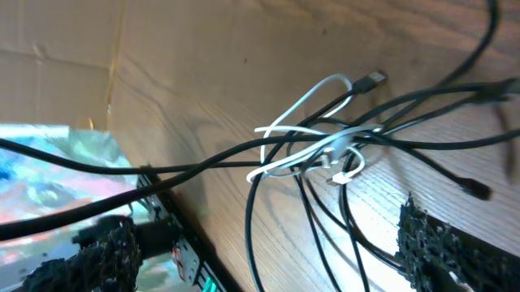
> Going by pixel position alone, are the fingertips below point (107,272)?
No.
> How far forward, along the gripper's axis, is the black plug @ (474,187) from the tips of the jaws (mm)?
97 mm.
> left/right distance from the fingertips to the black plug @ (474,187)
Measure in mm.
165 mm to the right.
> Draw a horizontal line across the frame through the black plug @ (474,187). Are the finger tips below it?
Yes.
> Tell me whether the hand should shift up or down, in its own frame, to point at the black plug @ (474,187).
Down.
